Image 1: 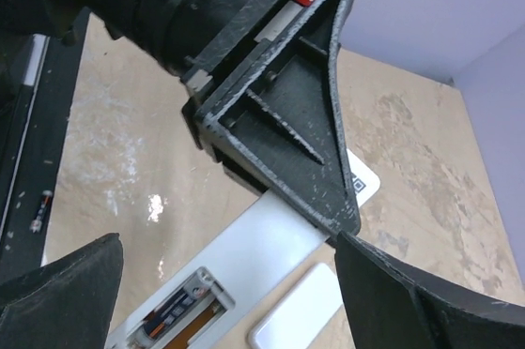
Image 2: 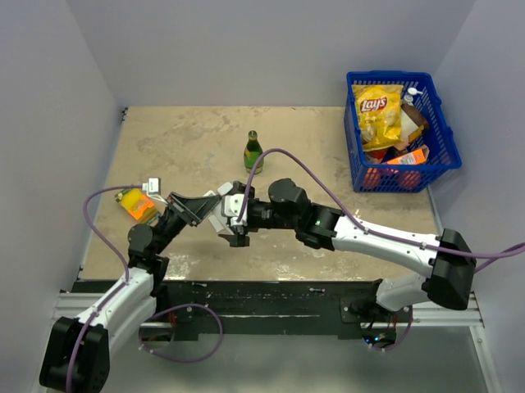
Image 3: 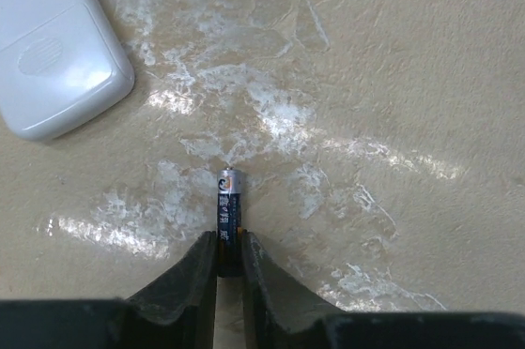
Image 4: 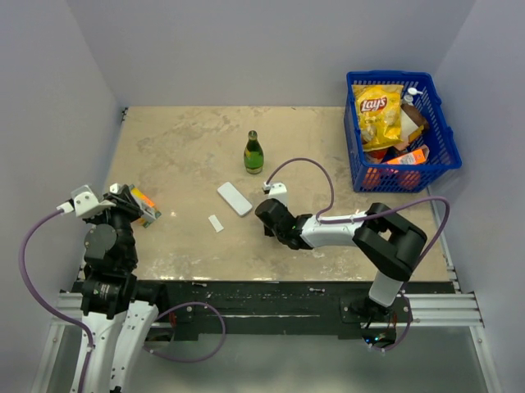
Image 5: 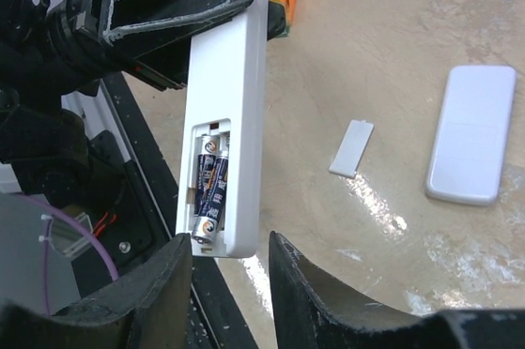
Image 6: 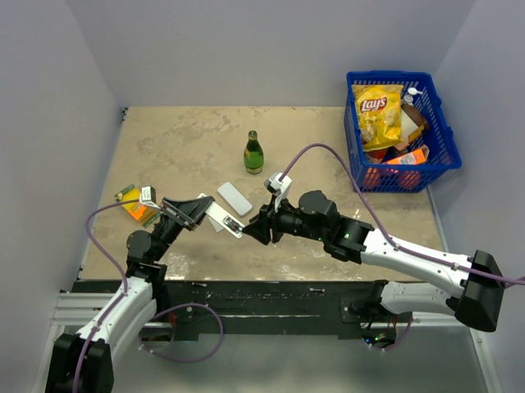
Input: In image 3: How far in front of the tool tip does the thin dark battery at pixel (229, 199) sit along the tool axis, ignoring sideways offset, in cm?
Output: 1.1
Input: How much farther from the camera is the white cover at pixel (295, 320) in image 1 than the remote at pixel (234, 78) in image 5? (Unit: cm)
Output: 22.8
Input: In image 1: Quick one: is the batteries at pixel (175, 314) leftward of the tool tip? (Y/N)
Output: Y
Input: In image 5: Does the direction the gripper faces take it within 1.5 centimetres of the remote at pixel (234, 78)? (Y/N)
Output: N
